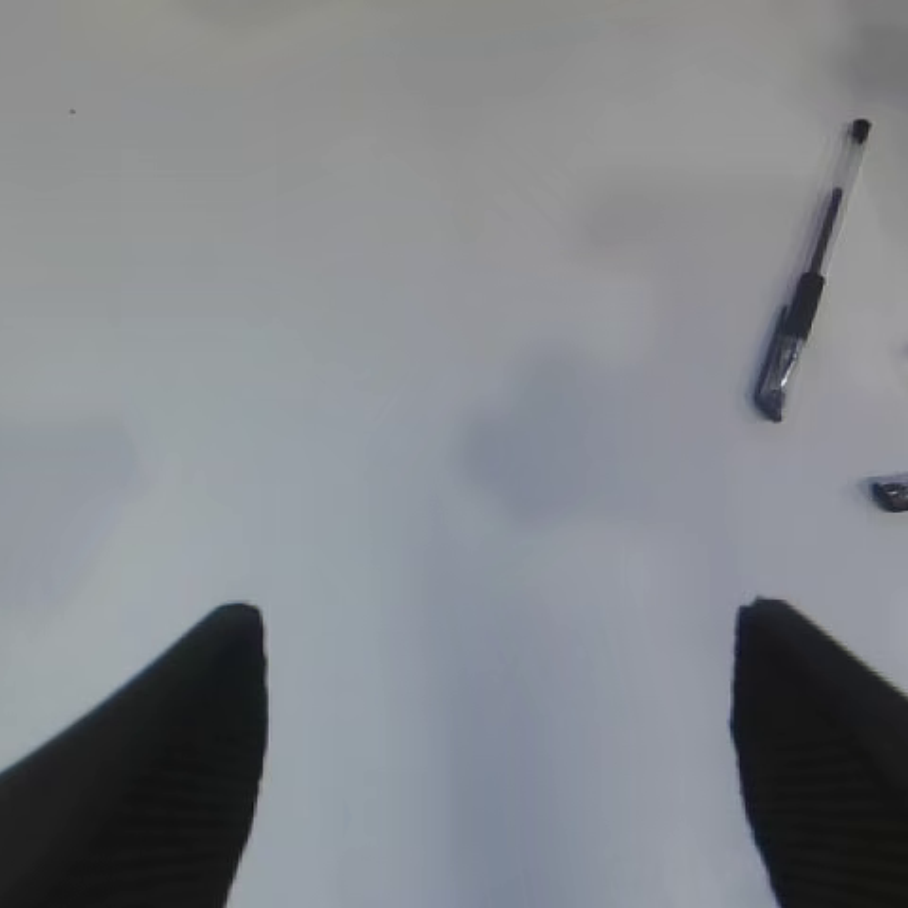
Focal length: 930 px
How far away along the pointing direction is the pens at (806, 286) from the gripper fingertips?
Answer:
Approximately 28.7 centimetres.
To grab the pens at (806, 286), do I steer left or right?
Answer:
Right for the pens at (806, 286).
